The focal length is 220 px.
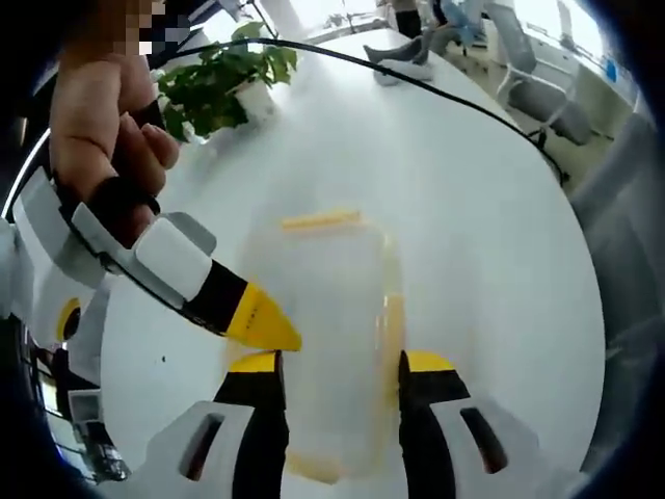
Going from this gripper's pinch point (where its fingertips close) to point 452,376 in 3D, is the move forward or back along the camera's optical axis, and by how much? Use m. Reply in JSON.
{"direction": "back", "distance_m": 0.057}

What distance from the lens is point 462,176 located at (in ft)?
0.713

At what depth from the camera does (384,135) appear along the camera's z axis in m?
0.290

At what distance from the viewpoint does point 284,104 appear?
19.28 inches

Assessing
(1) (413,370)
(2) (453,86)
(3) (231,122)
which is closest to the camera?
(1) (413,370)

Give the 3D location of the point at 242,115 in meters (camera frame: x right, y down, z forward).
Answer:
(-0.228, -0.322, 0.421)

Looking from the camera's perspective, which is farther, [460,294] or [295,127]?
[295,127]

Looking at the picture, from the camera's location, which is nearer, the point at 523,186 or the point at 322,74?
the point at 523,186

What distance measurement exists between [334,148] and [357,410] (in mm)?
333

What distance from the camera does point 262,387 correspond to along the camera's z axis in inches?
2.74

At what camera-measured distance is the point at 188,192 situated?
447mm

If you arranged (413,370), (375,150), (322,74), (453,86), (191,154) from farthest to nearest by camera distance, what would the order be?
(191,154) → (322,74) → (453,86) → (375,150) → (413,370)

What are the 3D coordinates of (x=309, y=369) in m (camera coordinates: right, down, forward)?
(-0.026, 0.109, 0.180)

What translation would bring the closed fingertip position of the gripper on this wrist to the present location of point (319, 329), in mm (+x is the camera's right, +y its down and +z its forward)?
(-15, 22, 71)

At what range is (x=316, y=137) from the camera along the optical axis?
343 mm

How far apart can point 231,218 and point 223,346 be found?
0.638ft

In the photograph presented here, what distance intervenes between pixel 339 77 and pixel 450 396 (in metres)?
0.684

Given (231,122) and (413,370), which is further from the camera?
(231,122)

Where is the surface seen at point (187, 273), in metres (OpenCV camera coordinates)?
(-0.053, 0.008, 0.065)

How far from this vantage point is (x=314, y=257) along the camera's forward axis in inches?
9.18

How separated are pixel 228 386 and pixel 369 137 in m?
0.333

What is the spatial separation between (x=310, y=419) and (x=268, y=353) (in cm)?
11.8

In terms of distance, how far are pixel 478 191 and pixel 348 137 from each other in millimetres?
209

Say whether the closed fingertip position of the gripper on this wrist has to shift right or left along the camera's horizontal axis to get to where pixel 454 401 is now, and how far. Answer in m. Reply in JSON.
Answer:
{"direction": "right", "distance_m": 0.041}

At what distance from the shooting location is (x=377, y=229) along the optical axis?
0.733 feet

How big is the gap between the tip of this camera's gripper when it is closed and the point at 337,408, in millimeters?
91

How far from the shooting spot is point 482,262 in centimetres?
17.1
